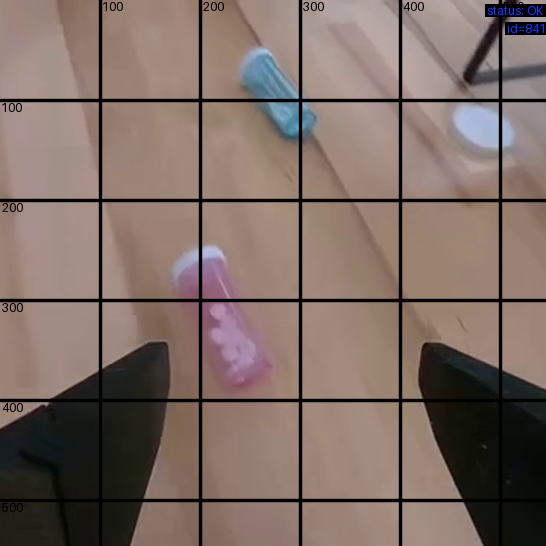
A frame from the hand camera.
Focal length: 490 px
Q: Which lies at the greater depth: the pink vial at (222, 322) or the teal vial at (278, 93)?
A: That would be the teal vial.
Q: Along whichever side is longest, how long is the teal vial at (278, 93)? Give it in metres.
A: Around 0.07 meters long.
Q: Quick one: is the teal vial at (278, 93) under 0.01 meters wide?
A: No
